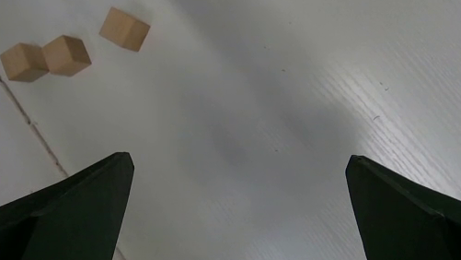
Suppose a robot labels objects in order along a horizontal pass, and the wood block at (25, 64) gets a later label than the small light tan wooden cube at (122, 29). Did it start at the left or right?
Answer:
right
Would packing the wood block at (25, 64) away shrink the tally of items left of the gripper in the camera's view?
Answer:
yes
To retreat from the small light tan wooden cube at (122, 29), should a gripper at the image's centre head right or left in the picture?
Answer:
right
